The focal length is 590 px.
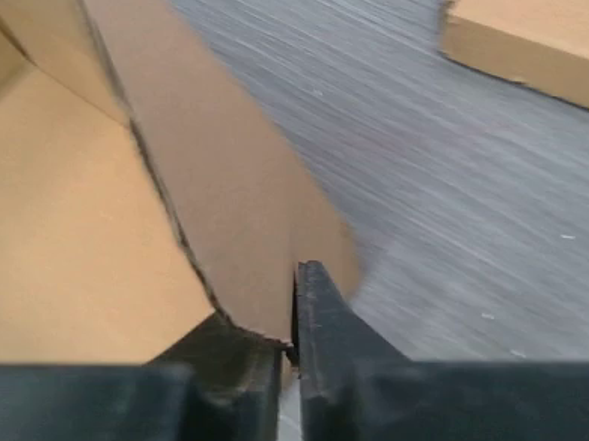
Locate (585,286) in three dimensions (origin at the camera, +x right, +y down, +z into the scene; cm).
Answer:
(14.1, 3.2, 28.4)

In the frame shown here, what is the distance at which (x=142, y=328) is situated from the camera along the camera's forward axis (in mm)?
310

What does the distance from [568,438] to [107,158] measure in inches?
13.32

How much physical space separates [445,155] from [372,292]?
0.084 metres

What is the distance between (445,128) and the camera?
31.9cm

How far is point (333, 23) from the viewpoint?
349 mm

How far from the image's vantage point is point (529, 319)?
283 millimetres

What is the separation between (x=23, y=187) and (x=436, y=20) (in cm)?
26.1

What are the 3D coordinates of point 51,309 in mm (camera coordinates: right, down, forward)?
(-131, 48, 320)

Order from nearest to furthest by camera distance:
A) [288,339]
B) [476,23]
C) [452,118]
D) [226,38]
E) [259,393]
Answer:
[259,393] < [288,339] < [476,23] < [452,118] < [226,38]

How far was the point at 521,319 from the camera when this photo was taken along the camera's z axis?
28.4cm

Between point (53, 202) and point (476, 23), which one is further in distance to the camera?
point (53, 202)

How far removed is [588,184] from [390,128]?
0.105 meters

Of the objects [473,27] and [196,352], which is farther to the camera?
[473,27]

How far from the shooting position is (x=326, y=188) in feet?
1.045

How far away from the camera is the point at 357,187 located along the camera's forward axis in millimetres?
316

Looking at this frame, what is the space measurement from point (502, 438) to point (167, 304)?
11.47 inches

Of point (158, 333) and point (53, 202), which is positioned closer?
point (158, 333)

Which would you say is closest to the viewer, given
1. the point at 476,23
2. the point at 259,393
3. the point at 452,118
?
the point at 259,393

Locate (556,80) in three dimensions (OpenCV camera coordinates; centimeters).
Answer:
(13.6, -7.3, 30.1)

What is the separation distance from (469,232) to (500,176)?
0.035 m

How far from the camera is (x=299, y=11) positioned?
355 mm

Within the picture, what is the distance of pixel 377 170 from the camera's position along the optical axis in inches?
12.50
